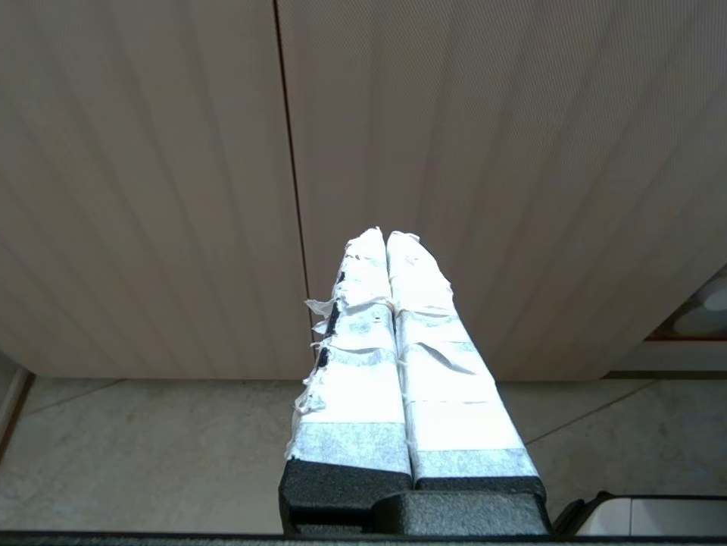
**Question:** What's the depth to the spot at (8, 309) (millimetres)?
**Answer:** 545

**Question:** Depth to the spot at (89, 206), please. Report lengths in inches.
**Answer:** 15.9

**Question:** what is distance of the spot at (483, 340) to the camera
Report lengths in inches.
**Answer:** 24.7

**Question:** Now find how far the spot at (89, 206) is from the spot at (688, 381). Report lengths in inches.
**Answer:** 34.8

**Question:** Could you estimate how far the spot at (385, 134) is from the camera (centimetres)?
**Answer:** 34.9

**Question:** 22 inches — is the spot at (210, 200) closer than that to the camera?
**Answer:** yes

